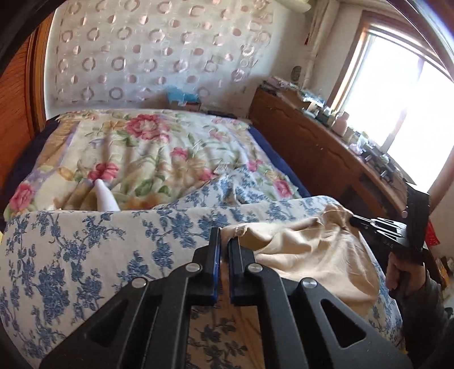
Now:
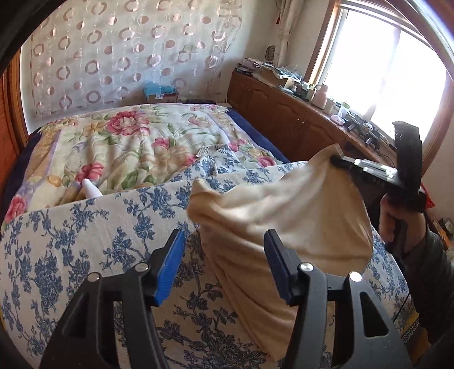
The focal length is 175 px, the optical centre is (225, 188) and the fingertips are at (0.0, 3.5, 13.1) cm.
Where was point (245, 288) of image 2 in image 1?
[257, 326]
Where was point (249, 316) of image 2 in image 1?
[257, 351]
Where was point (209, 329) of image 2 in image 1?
[219, 359]
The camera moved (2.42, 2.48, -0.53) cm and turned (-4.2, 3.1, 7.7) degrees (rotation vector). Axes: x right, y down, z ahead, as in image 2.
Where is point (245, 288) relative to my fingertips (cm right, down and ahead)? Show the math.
Same point in image 1: (257, 326)
Lens distortion: too large to triangulate
Estimated depth ≈ 14.5 cm
Right of the camera ≈ 1.9 cm
Down from the camera ≈ 9.4 cm
Offset = (right, down, depth) - fingertips = (1.9, 9.4, 14.5) - (0.0, 3.5, 13.1) = (1.9, 5.9, 1.4) cm
Between the fingers? no
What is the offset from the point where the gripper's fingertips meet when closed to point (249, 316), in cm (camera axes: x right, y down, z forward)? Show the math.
Same point in image 1: (257, 351)
Lens distortion: too large to triangulate
Estimated depth ≈ 13.2 cm
Right of the camera ≈ 2.2 cm
Down from the camera ≈ 12.2 cm
Offset = (right, down, depth) - fingertips = (2.2, 12.2, 13.2) - (0.0, 3.5, 13.1) = (2.2, 8.7, 0.1) cm
Between the fingers? no
